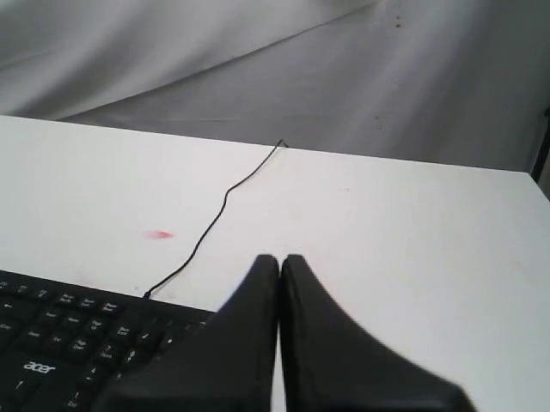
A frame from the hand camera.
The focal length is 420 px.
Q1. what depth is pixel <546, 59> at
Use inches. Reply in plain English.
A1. 41.8 in, roughly.

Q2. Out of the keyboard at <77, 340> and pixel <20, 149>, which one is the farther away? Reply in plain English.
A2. Looks like pixel <20, 149>.

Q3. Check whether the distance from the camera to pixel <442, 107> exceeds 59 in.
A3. no

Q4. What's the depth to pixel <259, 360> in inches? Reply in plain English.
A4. Maybe 2.5 in.

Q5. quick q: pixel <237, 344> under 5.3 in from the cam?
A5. yes

